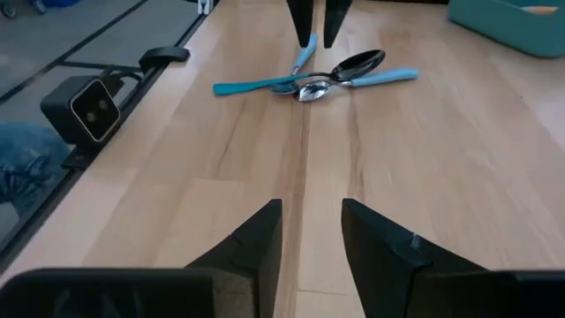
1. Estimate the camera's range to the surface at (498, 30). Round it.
40 cm.
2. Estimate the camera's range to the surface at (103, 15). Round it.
248 cm.
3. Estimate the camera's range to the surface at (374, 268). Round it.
8 cm.
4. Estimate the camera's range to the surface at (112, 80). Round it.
28 cm.
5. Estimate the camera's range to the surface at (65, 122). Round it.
22 cm.
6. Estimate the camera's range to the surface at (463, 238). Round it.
20 cm.
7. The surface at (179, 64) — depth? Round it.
36 cm.
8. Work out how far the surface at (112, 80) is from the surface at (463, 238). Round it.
33 cm.
